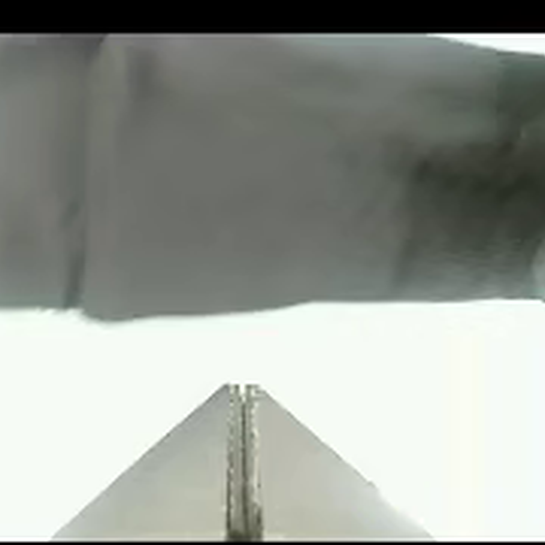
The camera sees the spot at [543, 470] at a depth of 0.492 meters.
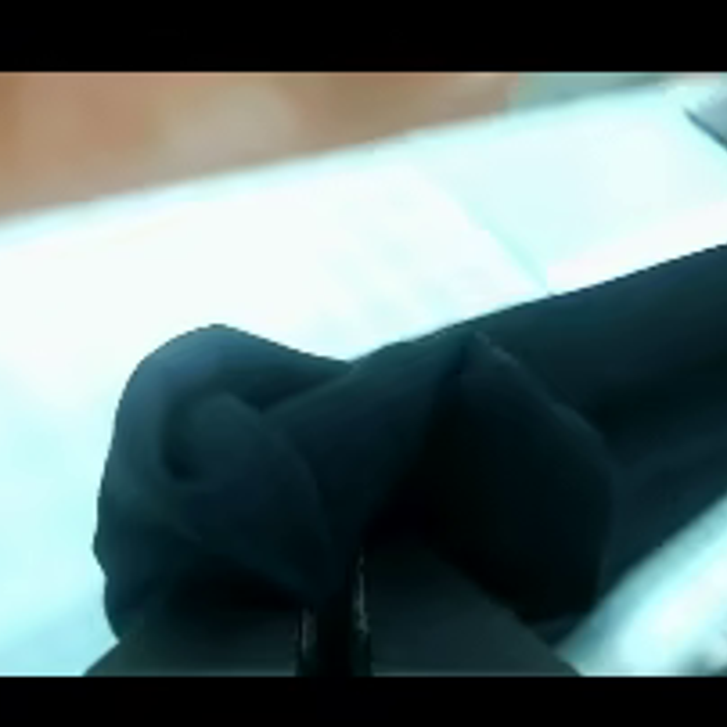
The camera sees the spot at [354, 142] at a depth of 1.093 meters.
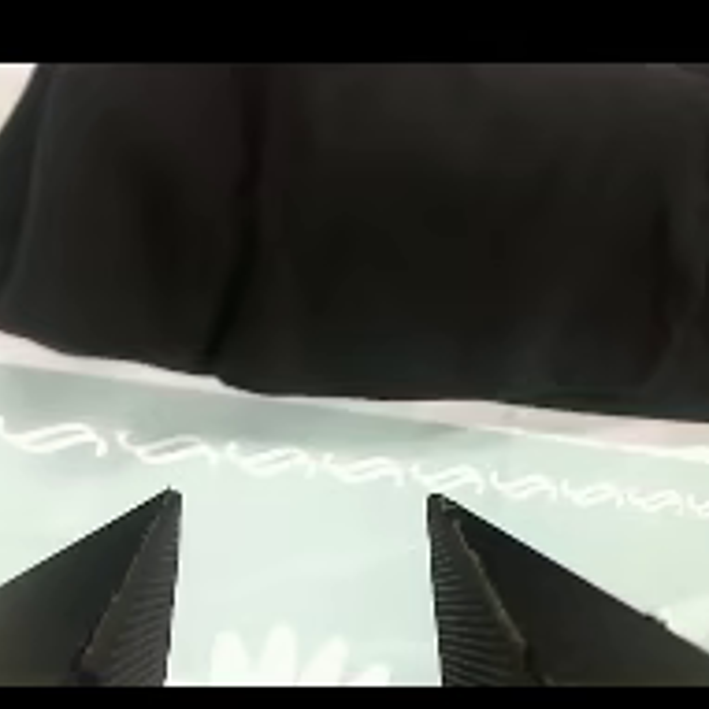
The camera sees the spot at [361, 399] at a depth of 0.305 meters.
